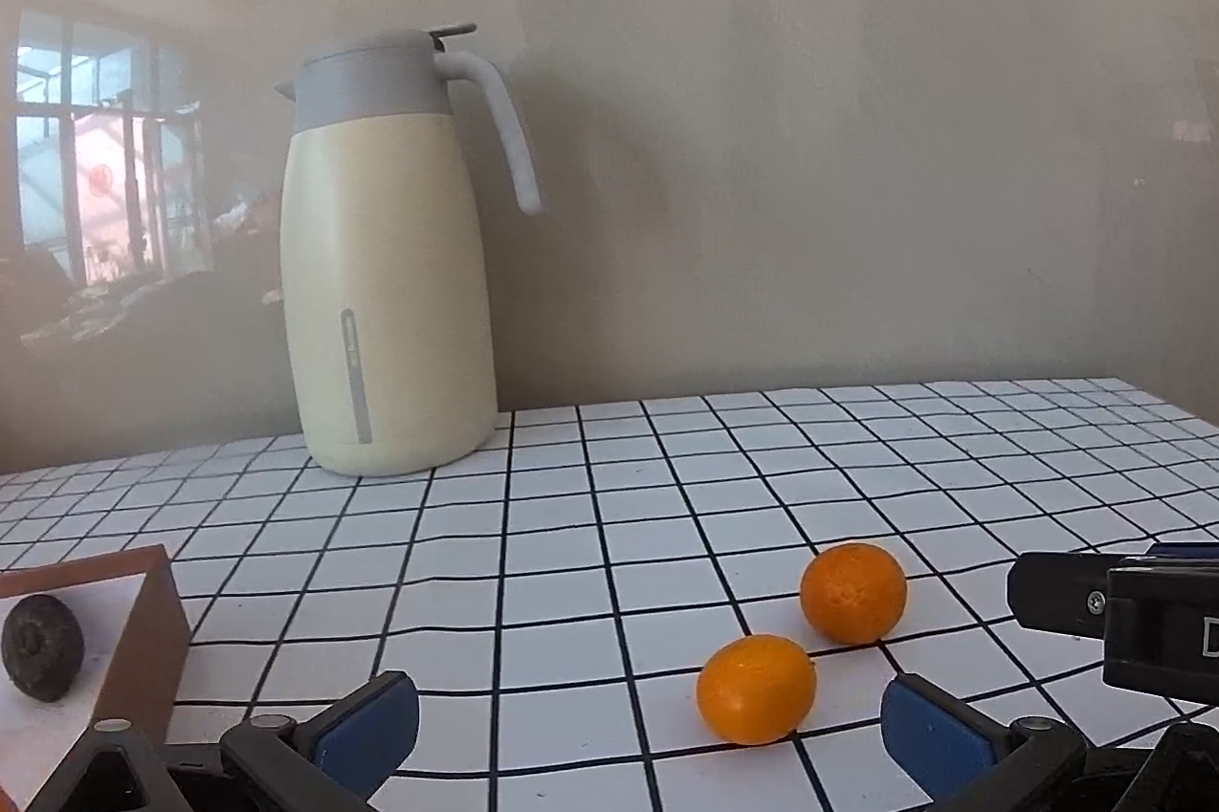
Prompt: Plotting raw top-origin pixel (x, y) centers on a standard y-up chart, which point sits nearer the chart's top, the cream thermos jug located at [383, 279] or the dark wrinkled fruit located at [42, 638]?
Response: the dark wrinkled fruit

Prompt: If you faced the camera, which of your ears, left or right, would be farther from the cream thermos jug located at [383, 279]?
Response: left

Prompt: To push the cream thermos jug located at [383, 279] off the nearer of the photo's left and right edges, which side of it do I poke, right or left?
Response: right

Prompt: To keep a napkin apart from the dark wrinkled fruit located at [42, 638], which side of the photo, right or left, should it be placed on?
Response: right

